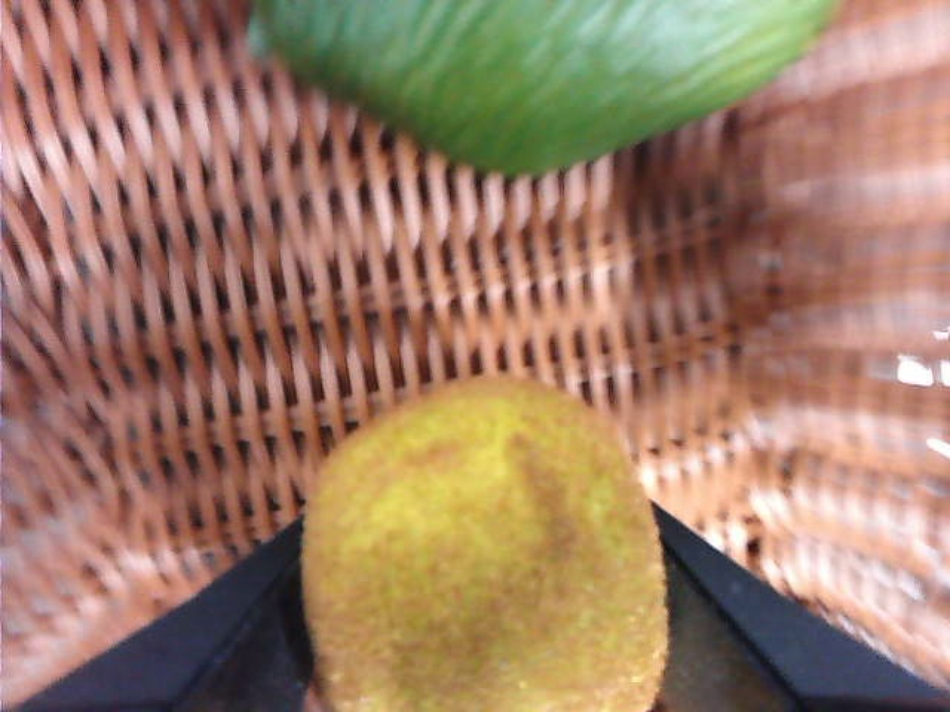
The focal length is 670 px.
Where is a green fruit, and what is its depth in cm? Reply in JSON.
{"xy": [483, 564], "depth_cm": 8.0}
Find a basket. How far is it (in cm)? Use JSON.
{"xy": [245, 267], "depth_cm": 13.6}
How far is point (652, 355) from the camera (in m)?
0.144
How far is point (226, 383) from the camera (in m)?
0.141
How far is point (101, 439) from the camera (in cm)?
13.8
